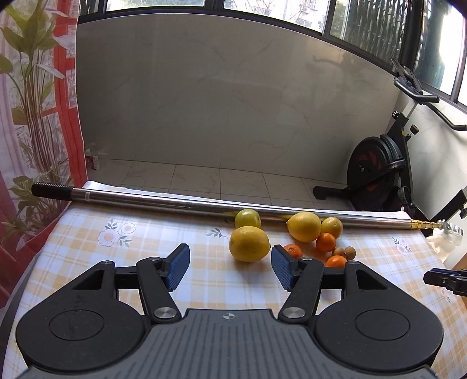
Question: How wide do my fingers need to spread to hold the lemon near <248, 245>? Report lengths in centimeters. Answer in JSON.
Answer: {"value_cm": 6.1}

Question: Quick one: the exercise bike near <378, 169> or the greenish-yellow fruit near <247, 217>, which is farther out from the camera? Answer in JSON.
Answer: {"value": "exercise bike"}

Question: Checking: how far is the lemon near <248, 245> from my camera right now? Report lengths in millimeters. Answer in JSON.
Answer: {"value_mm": 307}

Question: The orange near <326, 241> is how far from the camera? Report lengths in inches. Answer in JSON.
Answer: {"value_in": 14.1}

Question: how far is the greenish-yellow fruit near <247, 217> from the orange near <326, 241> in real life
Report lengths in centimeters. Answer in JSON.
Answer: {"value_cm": 15.2}

